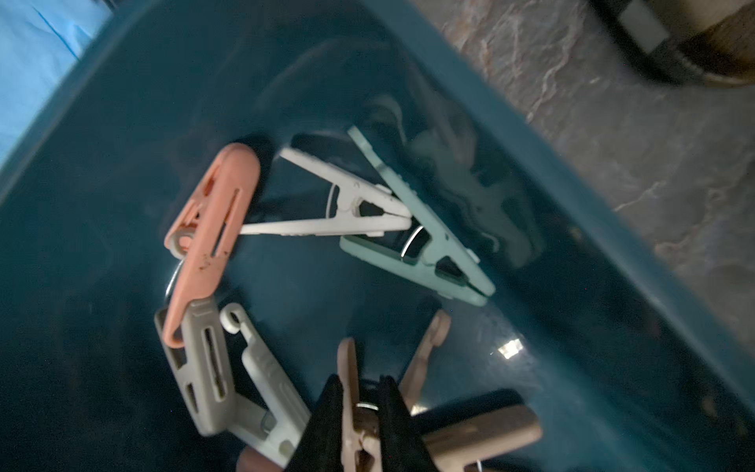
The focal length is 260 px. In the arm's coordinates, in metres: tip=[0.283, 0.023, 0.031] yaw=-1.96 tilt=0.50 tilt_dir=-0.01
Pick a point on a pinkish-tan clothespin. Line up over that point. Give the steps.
Pinkish-tan clothespin: pixel (350, 367)
Going straight down, the gripper lands at: (373, 363)
Error right in the image ≈ -0.009 m
Error up in the image ≈ 0.000 m
Image right, in the arm's axes = (cos(yaw), sin(yaw)) = (cos(-1.96), sin(-1.96)) = (-0.379, -0.925)
Image up, in the arm's axes = (-sin(yaw), cos(yaw)) = (0.925, -0.379)
Move = error right × image right + error up × image up = -0.009 × (-0.379, -0.925) + 0.000 × (0.925, -0.379) = (0.003, 0.008) m
Goal = tip + move = (0.283, 0.023) + (0.003, 0.008) = (0.286, 0.031) m
Distance to move = √(0.003² + 0.008²) = 0.009 m
Lined up already (within 0.02 m)? 0.009 < 0.02, so yes
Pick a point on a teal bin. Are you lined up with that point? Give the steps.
Teal bin: pixel (122, 122)
Going straight down, the gripper lands at: (373, 363)
Error right in the image ≈ -0.060 m
Error up in the image ≈ 0.078 m
Image right, in the arm's axes = (cos(yaw), sin(yaw)) = (cos(-1.96), sin(-1.96)) = (-0.379, -0.925)
Image up, in the arm's axes = (-sin(yaw), cos(yaw)) = (0.925, -0.379)
Move = error right × image right + error up × image up = -0.060 × (-0.379, -0.925) + 0.078 × (0.925, -0.379) = (0.095, 0.026) m
Goal = tip + move = (0.283, 0.023) + (0.095, 0.026) = (0.378, 0.049) m
Distance to move = √(0.095² + 0.026²) = 0.098 m
Lined up (within 0.02 m)? 0.098 ≥ 0.02, so no
